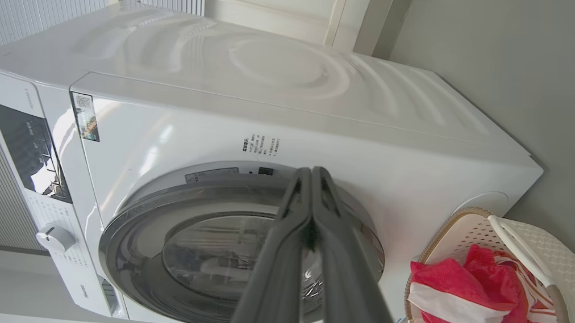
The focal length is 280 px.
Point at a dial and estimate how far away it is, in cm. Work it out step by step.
Location: (56, 237)
Endpoints: (43, 226), (67, 250)
Span in pixels = sqrt((67 - 43)^2 + (250 - 226)^2) = 34 px
Real span: about 5.5 cm
Distance from the camera = focal length * real span / span in pixels = 280 * 5.5 / 34 = 45.3 cm
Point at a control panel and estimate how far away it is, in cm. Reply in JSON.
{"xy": [31, 153], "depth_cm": 36.7}
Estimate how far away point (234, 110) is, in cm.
36.2
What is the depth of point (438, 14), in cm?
78.7
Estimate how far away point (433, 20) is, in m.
0.814
